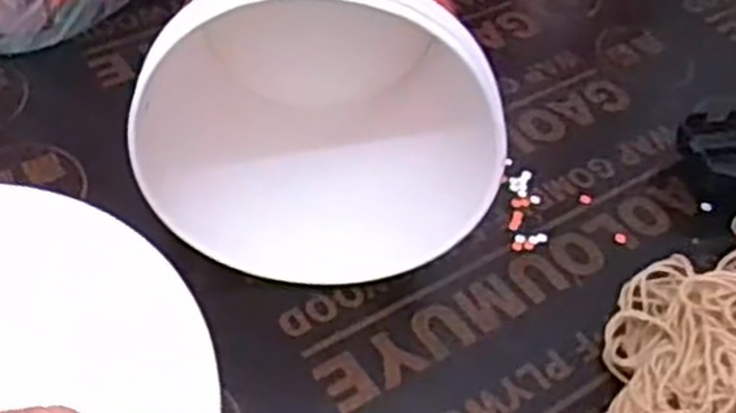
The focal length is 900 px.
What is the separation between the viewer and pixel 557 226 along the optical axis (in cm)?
51.4

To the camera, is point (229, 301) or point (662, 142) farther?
point (662, 142)

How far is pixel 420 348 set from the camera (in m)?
0.443

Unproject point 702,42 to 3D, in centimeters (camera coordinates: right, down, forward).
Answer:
(23.5, -11.7, 65.8)

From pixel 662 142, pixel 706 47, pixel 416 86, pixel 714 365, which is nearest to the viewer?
pixel 714 365

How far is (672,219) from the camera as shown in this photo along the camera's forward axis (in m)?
0.536

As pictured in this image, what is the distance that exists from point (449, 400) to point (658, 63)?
1.057 ft

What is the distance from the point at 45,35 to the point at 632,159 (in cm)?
36.6

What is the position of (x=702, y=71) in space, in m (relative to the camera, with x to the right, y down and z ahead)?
(0.228, -0.093, 0.637)

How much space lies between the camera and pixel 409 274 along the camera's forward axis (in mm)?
458

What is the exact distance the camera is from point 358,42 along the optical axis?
50.7cm

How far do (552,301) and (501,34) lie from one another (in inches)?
8.56

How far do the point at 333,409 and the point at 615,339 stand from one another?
14.6 centimetres

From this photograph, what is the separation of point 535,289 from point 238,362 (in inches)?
6.36

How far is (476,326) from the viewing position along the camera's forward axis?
45.9 cm

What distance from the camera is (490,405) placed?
0.429 metres

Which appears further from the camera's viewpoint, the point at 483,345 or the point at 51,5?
the point at 51,5

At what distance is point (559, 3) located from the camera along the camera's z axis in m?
0.667

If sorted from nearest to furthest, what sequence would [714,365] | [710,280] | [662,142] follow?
[714,365]
[710,280]
[662,142]

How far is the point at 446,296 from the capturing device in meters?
0.466

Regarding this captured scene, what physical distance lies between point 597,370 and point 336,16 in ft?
0.746

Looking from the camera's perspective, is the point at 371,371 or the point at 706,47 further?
the point at 706,47

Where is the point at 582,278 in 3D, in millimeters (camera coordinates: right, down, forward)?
(113, 38, 492)
